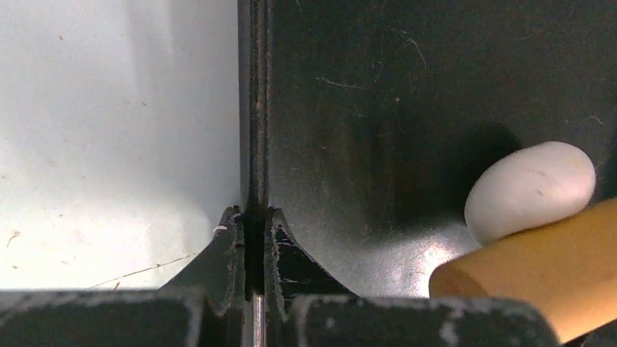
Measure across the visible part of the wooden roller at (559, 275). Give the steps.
Real size ~ 3.7 cm
Endpoints: (542, 227), (581, 333)
Apparent size = sqrt((581 - 542)**2 + (333 - 227)**2) = 113 px
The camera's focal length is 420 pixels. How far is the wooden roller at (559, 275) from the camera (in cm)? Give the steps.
Depth = focal length * real size / apparent size = 420 * 3.7 / 113 = 13.8 cm
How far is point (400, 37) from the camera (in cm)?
14.8
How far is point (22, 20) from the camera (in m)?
0.112
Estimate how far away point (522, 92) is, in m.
0.173
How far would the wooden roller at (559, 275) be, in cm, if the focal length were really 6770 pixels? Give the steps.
Depth = focal length * real size / apparent size = 6770 * 3.7 / 113 = 221.7 cm
